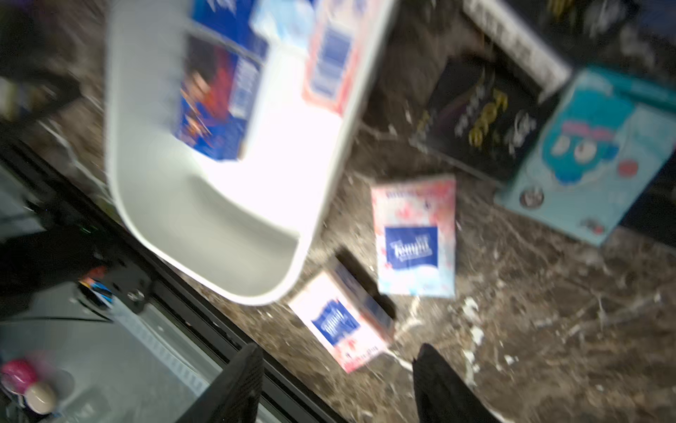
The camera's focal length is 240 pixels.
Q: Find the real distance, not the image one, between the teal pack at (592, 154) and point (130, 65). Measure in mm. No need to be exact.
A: 277 millimetres
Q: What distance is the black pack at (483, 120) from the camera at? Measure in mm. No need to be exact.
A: 139 millimetres
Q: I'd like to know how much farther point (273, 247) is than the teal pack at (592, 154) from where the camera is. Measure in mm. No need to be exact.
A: 99 millimetres
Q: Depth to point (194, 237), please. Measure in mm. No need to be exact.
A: 212 millimetres
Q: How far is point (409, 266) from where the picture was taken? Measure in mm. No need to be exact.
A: 164 millimetres
